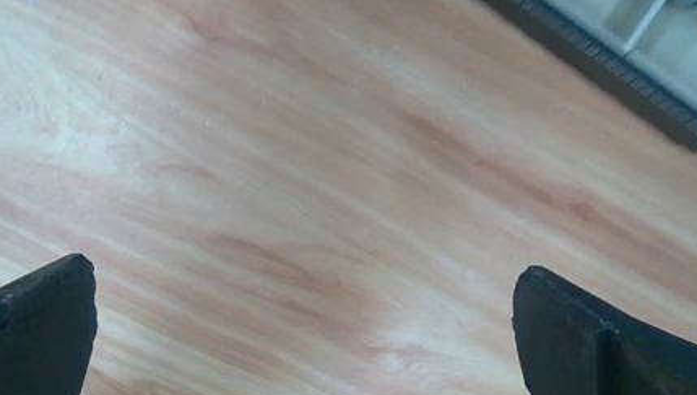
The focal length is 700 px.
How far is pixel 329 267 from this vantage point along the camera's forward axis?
34.6 cm

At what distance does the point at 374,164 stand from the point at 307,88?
5.0 centimetres

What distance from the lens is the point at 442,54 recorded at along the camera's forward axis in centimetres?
34.0

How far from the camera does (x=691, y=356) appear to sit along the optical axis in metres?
0.092

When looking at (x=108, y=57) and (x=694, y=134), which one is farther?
(x=108, y=57)

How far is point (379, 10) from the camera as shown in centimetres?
33.9

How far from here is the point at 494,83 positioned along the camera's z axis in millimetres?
341

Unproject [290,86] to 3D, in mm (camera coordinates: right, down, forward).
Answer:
(-29, -54, 341)

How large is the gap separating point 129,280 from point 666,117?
0.266m

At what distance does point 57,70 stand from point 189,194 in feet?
0.295

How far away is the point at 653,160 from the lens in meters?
0.343

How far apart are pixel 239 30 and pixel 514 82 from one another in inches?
5.37

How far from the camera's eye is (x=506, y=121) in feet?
1.121

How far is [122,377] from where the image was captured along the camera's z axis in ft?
1.151

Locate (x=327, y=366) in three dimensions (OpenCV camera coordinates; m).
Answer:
(-0.011, 0.084, 0.349)

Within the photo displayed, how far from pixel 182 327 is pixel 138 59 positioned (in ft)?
0.444

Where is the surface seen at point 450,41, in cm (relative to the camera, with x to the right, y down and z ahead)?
(5.0, -7.6, 34.0)

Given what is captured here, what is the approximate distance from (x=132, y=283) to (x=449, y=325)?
0.160 m

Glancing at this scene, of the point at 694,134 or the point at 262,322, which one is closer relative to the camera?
the point at 694,134

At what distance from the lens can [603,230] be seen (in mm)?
345
